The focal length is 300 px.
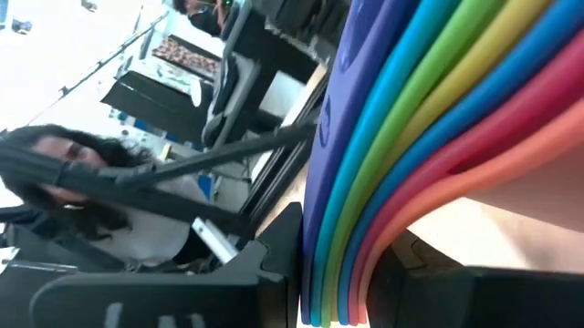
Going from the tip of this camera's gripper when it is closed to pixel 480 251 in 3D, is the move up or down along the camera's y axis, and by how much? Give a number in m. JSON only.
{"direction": "down", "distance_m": 0.038}

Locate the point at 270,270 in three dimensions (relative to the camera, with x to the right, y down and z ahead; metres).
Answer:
(-0.005, 0.021, 0.061)

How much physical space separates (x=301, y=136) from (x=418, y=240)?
37.1cm

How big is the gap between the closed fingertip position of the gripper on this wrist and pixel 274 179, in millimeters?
411

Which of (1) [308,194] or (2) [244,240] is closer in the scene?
(1) [308,194]

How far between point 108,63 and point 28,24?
0.724 m

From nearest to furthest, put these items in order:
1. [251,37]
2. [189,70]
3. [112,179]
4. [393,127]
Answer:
[393,127], [112,179], [251,37], [189,70]

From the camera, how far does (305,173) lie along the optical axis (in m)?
0.457

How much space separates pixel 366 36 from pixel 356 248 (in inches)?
1.83

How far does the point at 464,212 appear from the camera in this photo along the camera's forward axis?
214mm

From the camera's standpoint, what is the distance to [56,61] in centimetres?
313.5

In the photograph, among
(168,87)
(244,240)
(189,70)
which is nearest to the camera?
(244,240)

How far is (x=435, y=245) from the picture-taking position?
0.225 metres

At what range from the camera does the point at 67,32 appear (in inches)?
125.04

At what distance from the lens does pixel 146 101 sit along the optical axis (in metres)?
3.183

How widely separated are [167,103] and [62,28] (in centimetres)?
134.0

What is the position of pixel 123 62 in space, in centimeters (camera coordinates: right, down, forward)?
(-208.1, -126.3, 354.8)

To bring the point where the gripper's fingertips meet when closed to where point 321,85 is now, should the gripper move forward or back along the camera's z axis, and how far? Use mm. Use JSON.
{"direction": "forward", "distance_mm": 367}

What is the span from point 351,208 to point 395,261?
16 mm

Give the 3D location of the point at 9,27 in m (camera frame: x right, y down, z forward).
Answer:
(-2.778, -1.351, 2.860)

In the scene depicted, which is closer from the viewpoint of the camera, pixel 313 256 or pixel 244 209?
pixel 313 256

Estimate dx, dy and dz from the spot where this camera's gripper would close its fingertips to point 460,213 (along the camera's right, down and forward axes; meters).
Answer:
(0.110, 0.016, 0.108)

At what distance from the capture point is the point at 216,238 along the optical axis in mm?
491

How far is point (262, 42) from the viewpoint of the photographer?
74.6 cm

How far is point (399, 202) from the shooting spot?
0.060m
